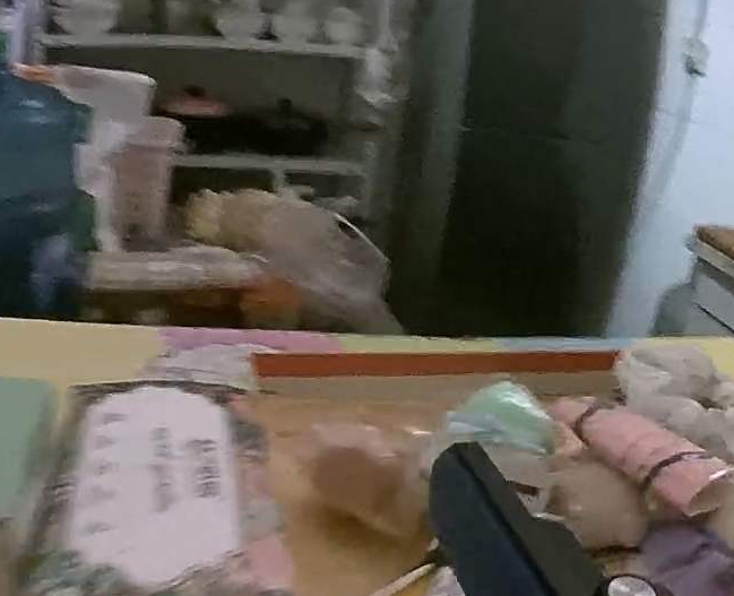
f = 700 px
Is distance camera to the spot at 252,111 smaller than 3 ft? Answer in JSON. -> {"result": false}
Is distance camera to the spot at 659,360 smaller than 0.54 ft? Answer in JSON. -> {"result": false}
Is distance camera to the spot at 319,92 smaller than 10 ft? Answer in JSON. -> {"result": true}
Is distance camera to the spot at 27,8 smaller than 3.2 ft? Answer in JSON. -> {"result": false}
